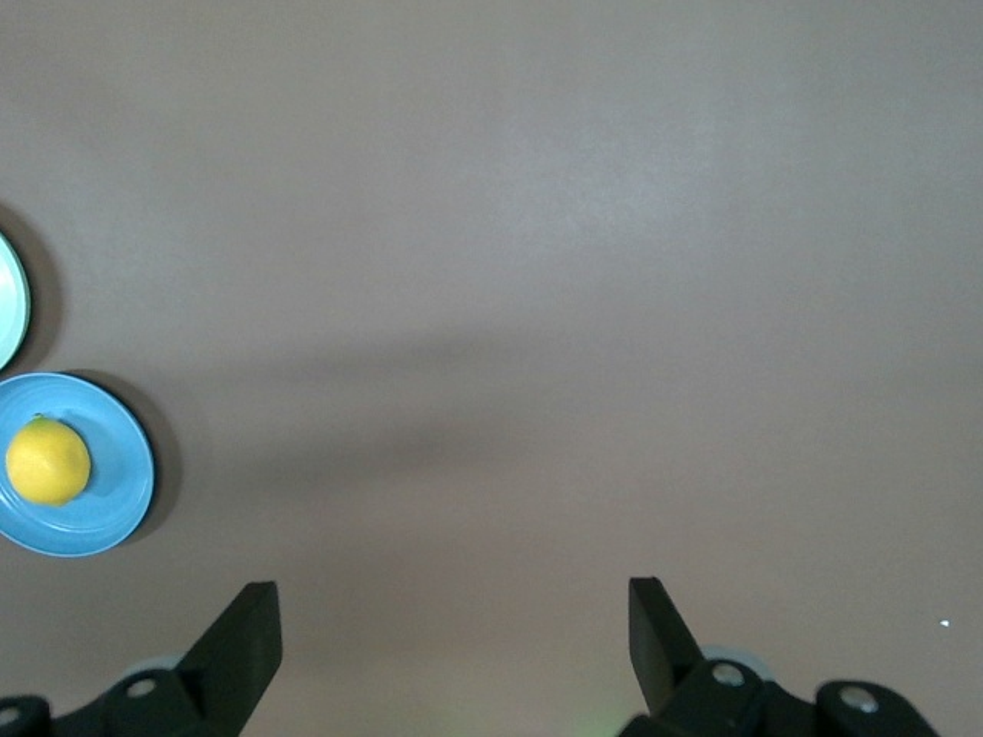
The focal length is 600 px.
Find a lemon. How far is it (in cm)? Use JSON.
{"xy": [49, 464], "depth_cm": 57.0}
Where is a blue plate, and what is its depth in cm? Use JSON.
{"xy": [100, 518], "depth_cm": 63.1}
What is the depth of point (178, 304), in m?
0.593
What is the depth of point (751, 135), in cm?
54.1
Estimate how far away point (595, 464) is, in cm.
60.3
